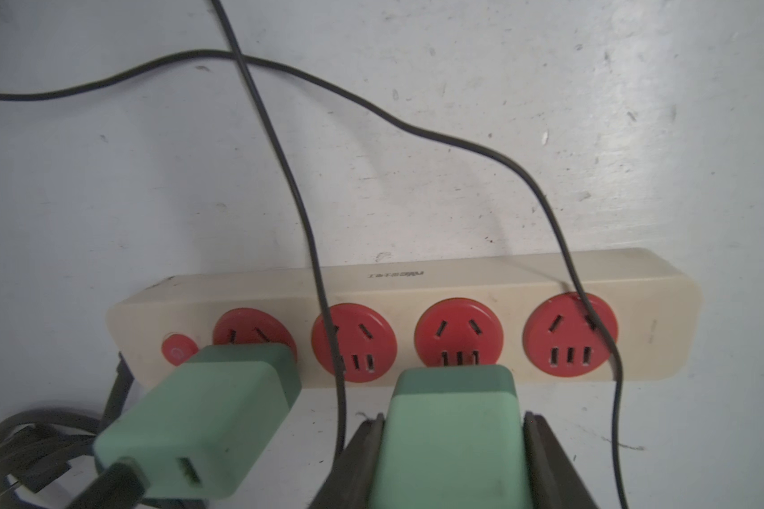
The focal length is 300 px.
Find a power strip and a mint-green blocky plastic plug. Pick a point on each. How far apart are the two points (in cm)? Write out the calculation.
Power strip: pixel (161, 325), depth ≈ 12.9 cm
Mint-green blocky plastic plug: pixel (194, 435), depth ≈ 8.5 cm
Difference in the image plane ≈ 5.1 cm
Depth difference = 12.9 − 8.5 = 4.4 cm
Straight-line distance = √(difference in the image plane² + depth difference²) = √(5.1² + 4.4²) = 6.7 cm
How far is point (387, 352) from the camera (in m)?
0.123
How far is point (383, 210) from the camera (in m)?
0.136
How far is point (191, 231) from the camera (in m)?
0.146
